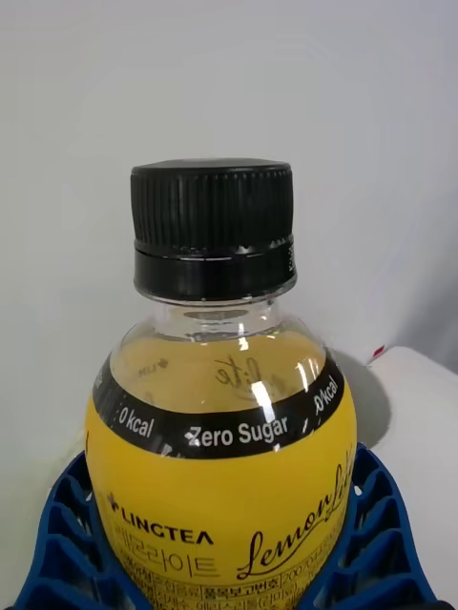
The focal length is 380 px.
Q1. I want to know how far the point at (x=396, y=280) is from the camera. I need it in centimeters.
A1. 70.9 centimeters

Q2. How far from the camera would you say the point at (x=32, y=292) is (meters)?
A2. 0.291 meters

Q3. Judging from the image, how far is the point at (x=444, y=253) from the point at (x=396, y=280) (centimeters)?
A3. 16.2 centimeters

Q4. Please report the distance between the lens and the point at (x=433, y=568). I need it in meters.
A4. 0.507 meters

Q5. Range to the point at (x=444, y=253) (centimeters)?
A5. 77.8 centimeters

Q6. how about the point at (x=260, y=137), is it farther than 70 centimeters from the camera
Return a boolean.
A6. false

